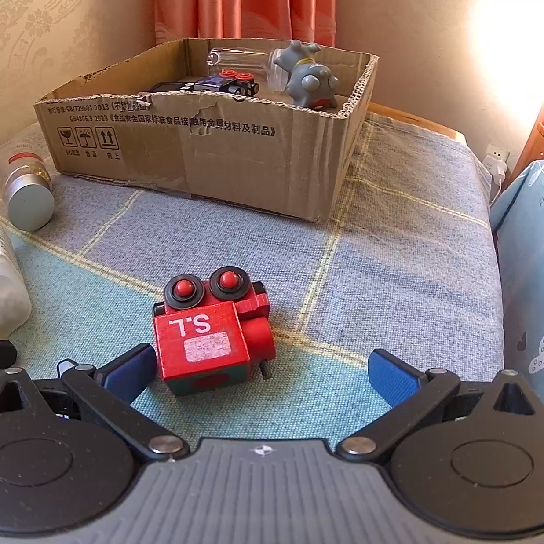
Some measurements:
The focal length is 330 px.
**Question:** Does reaching the grey elephant with the camera take a longer move than reaching the red toy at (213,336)?
**Answer:** yes

**Question:** To avoid crossing, the arm entering from the image's left edge should take which object, the red toy or the grey elephant?
**Answer:** the red toy

**Question:** To reach the red toy starting at the grey elephant, which would be the wrong way to move in the image, right or left?
**Answer:** right

